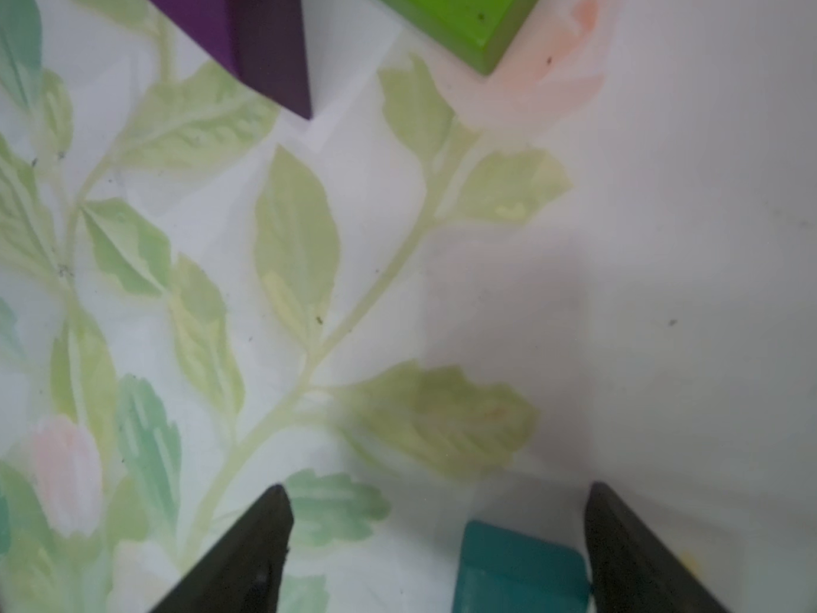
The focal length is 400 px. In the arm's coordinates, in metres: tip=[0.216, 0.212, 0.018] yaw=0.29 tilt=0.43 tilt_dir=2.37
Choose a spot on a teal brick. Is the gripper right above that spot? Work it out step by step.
Teal brick: pixel (520, 568)
Going straight down, the gripper lands at: (446, 477)
Gap right in the image ≈ 0.020 m
Gap up in the image ≈ -0.011 m
Image right, in the arm's axes = (cos(yaw), sin(yaw)) = (cos(0.29), sin(0.29)) = (0.958, 0.286)
Image up, in the arm's axes = (-sin(yaw), cos(yaw)) = (-0.286, 0.958)
Move = gap right × image right + gap up × image up = 0.020 × (0.958, 0.286) + (-0.011) × (-0.286, 0.958) = (0.022, -0.005) m
New position = tip + move = (0.216, 0.212) + (0.022, -0.005) = (0.238, 0.207) m
Length of the move = √(0.022² + (-0.005)²) = 0.023 m
Lined up (within 0.02 m)? 0.023 ≥ 0.02, so no
